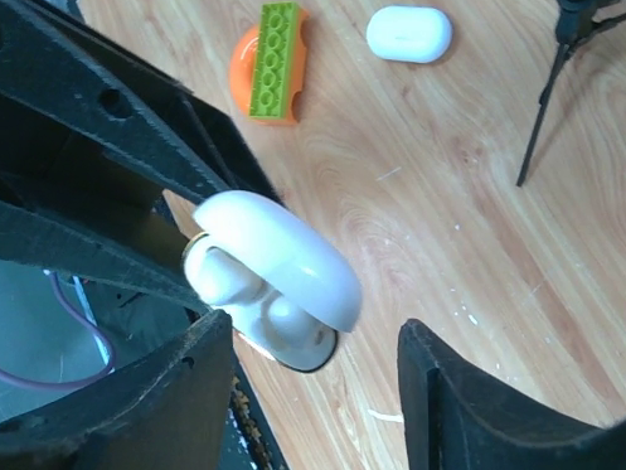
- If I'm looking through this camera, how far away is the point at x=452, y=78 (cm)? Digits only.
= 41.5
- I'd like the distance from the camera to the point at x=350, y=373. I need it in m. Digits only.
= 0.448
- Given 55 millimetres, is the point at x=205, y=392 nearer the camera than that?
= no
